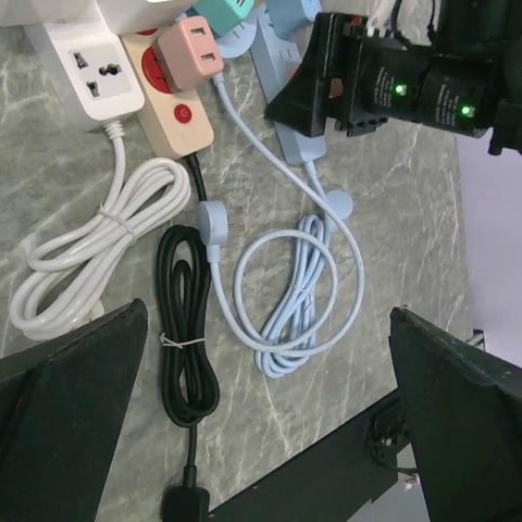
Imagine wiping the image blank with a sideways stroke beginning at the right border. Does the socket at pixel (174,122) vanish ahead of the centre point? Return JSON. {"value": "no"}
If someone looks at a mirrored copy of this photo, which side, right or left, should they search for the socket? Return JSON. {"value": "right"}
